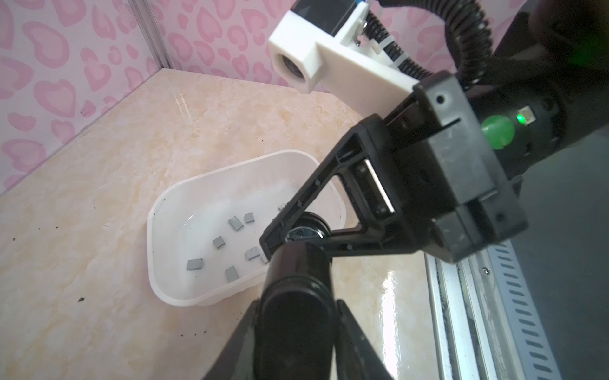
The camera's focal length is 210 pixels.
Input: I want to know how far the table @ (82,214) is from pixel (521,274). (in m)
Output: Around 0.677 meters
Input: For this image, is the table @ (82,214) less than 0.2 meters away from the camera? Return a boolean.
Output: False
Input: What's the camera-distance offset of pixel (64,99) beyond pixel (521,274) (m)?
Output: Around 0.156 meters
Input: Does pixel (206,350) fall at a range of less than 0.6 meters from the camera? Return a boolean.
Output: True
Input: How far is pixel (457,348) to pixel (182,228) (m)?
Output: Around 0.393 meters
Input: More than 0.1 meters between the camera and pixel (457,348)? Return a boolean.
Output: True
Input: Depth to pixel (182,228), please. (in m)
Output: Around 0.325 meters
